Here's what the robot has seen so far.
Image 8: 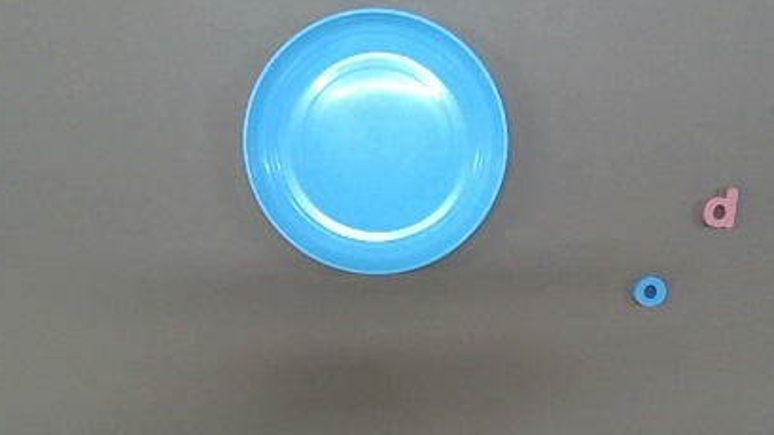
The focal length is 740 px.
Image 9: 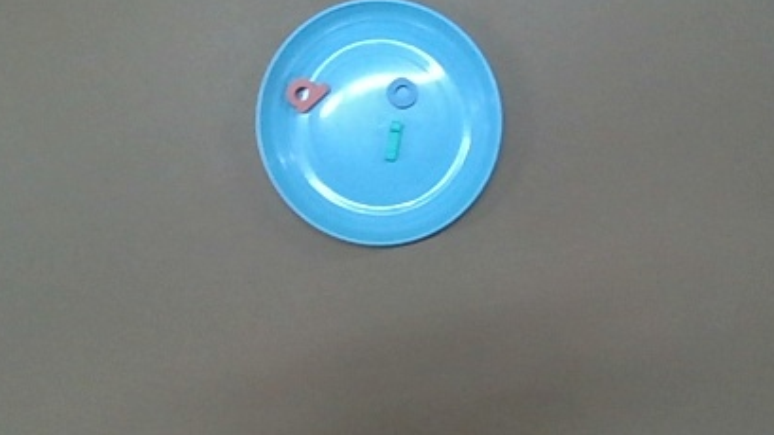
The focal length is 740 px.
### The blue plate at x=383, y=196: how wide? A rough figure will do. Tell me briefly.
To fit around the blue plate at x=383, y=196, the fingers should spread 199 mm.

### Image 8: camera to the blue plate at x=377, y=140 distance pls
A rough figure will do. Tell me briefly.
The blue plate at x=377, y=140 lies at roughly 567 mm from the camera.

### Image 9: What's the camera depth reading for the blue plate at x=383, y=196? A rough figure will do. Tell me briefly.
Measured from the camera, the blue plate at x=383, y=196 is 616 mm away.

